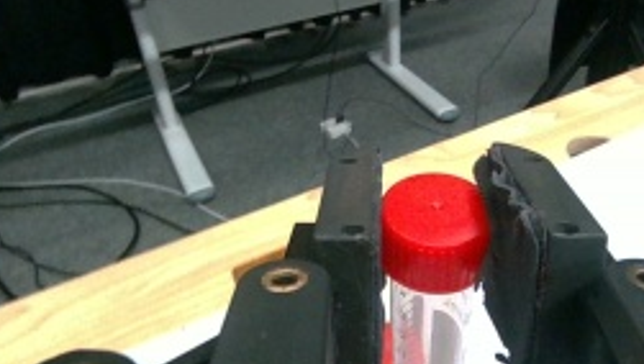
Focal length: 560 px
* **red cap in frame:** True
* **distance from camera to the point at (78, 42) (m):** 1.9
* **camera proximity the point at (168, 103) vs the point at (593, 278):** point at (593, 278)
